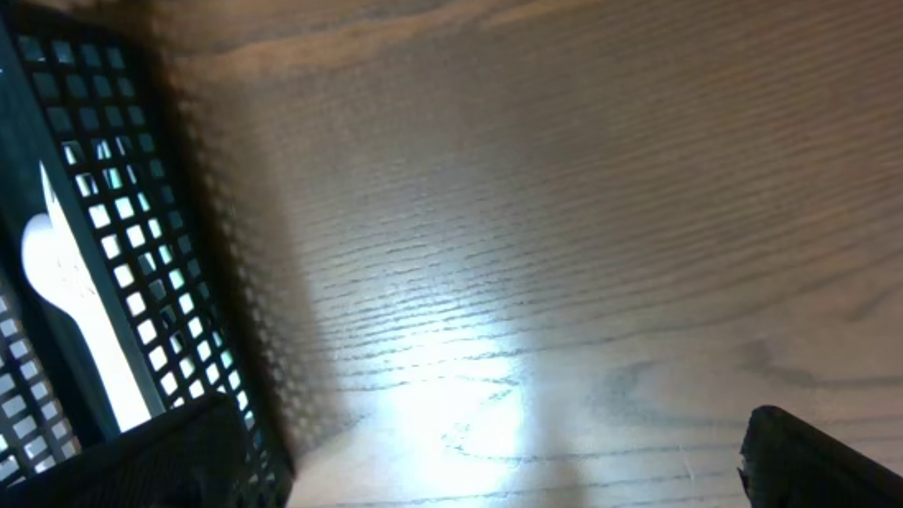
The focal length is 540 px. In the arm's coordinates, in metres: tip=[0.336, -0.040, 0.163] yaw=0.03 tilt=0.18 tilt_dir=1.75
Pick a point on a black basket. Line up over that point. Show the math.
Black basket: pixel (63, 97)
Where the gripper would land: (500, 227)
Offset right in the picture ≈ -0.157 m
Offset up in the picture ≈ 0.062 m
Picture right, in the arm's axes = (cos(yaw), sin(yaw)) = (cos(0.03), sin(0.03)) = (1.000, 0.030)
Picture up, in the arm's axes = (-sin(yaw), cos(yaw)) = (-0.030, 1.000)
Move = offset right · picture right + offset up · picture up = -0.157 · (1.000, 0.030) + 0.062 · (-0.030, 1.000) = (-0.159, 0.057) m
Target = tip + move = (0.336, -0.040) + (-0.159, 0.057) = (0.177, 0.017) m
Length of the move = √((-0.159)² + 0.057²) = 0.169 m
Lined up before moving (within 0.02 m)? 0.169 ≥ 0.02, so no
